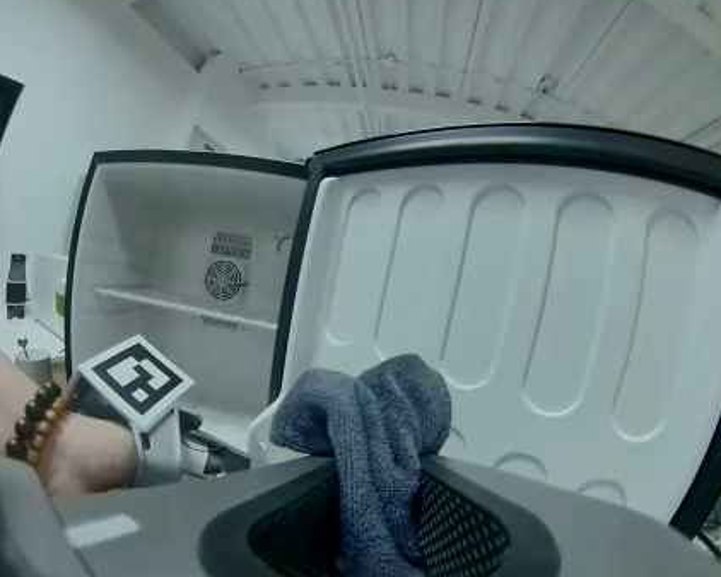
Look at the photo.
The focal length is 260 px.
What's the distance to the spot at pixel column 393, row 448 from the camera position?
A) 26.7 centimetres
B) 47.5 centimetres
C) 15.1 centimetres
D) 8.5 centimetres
D
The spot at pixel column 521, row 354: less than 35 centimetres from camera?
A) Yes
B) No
A
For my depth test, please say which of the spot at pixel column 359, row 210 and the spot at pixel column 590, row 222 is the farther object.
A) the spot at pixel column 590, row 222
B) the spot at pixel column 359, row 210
B
